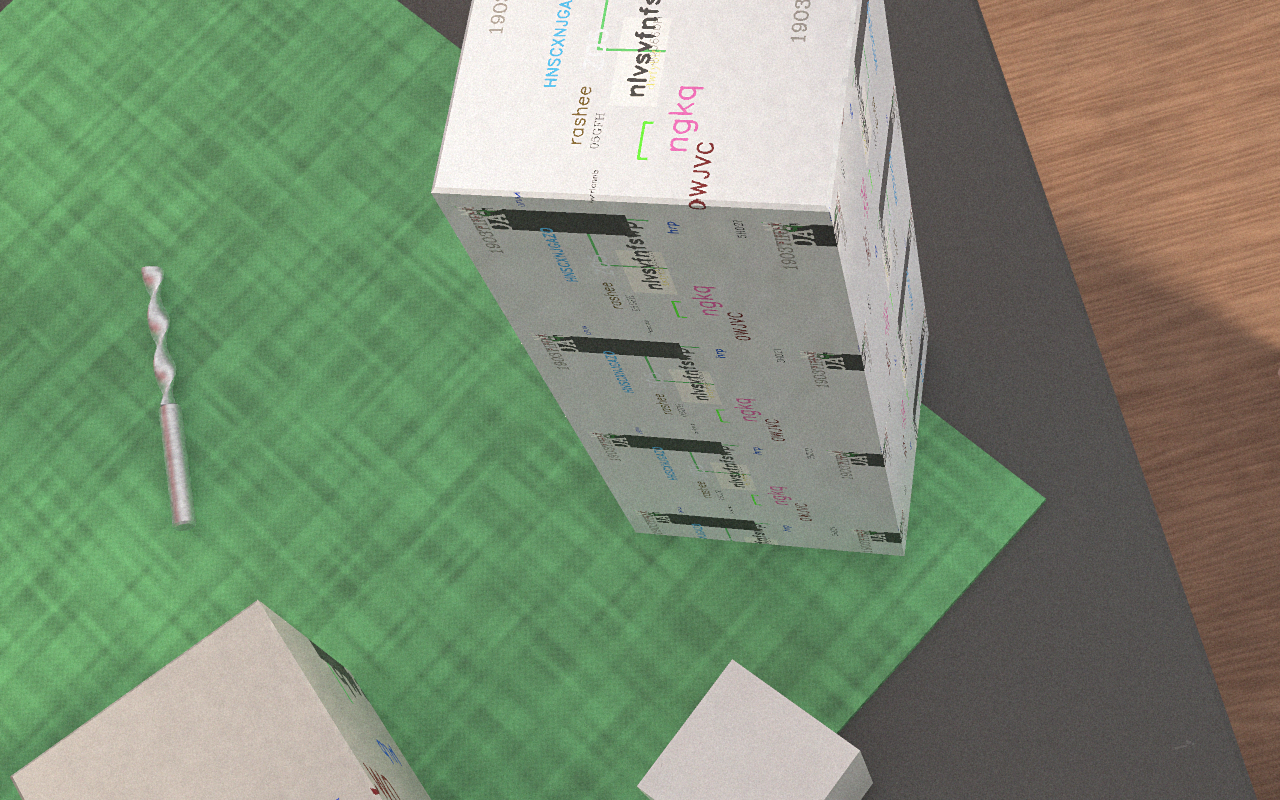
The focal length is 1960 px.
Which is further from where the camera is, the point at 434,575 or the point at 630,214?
the point at 434,575

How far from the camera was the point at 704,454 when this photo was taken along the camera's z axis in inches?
18.05

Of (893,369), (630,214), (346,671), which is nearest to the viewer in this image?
(630,214)

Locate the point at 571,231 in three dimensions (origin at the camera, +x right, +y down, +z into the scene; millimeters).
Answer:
(-12, -31, 356)

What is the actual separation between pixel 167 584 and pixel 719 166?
26.9cm

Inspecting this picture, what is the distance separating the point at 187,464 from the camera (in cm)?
55.5

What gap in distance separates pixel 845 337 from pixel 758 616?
0.478 ft

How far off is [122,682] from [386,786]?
116mm

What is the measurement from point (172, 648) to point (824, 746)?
0.626 feet

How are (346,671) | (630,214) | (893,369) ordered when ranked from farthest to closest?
(346,671)
(893,369)
(630,214)

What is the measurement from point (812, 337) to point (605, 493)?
158 millimetres

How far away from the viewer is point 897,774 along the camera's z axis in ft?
1.61

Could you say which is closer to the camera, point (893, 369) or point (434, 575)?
point (893, 369)

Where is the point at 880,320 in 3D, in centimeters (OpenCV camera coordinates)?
(5.1, -1.7, 41.8)

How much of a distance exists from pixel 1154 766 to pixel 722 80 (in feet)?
0.74

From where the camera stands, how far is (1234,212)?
1.38m

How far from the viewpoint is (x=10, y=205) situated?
0.61 m

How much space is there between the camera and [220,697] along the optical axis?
0.46 meters

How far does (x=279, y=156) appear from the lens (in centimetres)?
59.4

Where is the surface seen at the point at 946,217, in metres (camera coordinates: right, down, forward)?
(0.085, -0.051, 0.546)

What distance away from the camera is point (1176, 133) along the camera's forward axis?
1408 millimetres

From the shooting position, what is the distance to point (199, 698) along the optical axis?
45.6cm
